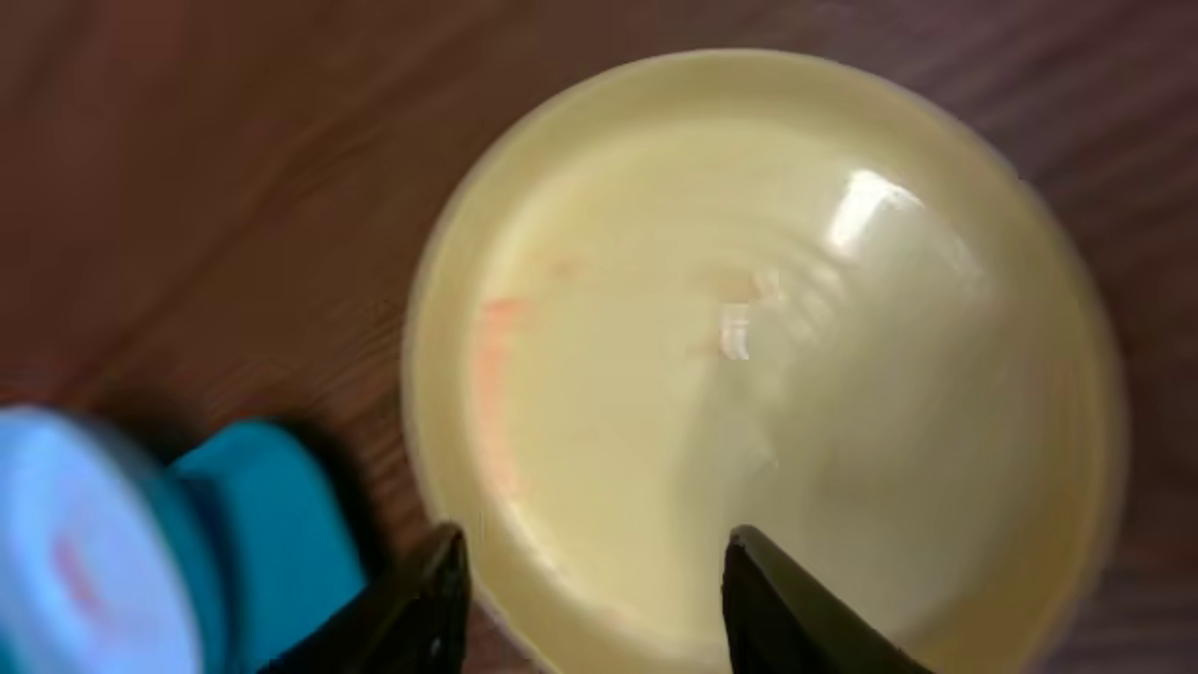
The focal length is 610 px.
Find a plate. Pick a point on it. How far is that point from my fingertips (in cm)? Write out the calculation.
Where the fingertips would meet: pixel (592, 557), depth ≈ 9.5 cm
Plate: pixel (759, 326), depth ≈ 16.8 cm
Ahead = object depth - fingertip depth = 16.8 - 9.5 = 7.3 cm
Right of the fingertips ≈ 4.6 cm
Down from the fingertips ≈ -3.7 cm
Distance = √(ahead² + right² + down²) = √(7.3² + 4.6² + (-3.7)²) = 9.4 cm
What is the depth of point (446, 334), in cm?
21.1
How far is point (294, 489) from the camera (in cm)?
25.9
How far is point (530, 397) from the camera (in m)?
0.20
